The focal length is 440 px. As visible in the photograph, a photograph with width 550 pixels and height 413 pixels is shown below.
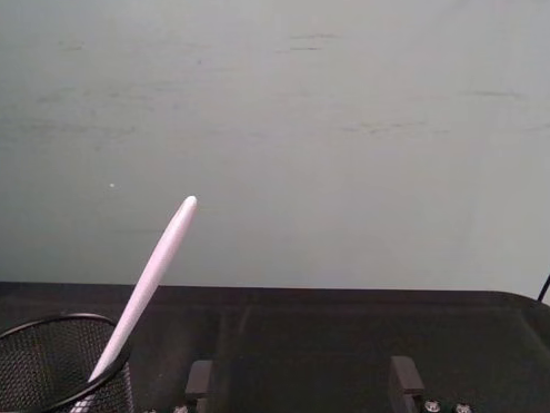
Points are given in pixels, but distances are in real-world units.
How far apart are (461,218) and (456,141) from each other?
0.14m

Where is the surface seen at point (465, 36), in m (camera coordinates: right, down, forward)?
(0.304, -0.273, 0.702)

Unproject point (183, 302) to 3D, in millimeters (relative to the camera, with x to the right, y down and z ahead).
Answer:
(-100, 105, 477)

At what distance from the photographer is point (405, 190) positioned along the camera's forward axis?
788mm

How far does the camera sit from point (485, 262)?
82.5 cm

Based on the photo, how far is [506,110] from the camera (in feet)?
2.41

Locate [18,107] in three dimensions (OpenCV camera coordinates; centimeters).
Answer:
(-45.8, -17.7, 77.4)

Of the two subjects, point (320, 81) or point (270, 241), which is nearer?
point (320, 81)

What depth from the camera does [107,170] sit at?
0.80 m

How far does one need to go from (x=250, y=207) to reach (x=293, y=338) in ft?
1.38

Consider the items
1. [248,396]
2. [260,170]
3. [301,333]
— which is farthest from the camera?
[260,170]

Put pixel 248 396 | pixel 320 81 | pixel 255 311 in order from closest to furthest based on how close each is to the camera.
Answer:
pixel 248 396
pixel 255 311
pixel 320 81

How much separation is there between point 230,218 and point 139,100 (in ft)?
0.86

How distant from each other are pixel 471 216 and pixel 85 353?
0.71m

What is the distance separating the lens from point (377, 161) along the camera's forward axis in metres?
0.77

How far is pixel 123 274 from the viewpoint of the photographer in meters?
0.87

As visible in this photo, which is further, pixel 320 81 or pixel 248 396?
pixel 320 81

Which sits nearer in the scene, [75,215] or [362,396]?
[362,396]

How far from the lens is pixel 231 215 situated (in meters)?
0.82

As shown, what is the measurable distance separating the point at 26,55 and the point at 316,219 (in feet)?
1.91

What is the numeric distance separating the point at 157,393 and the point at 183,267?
0.51 m

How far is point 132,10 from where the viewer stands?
28.08 inches

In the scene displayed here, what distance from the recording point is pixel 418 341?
1.358 ft
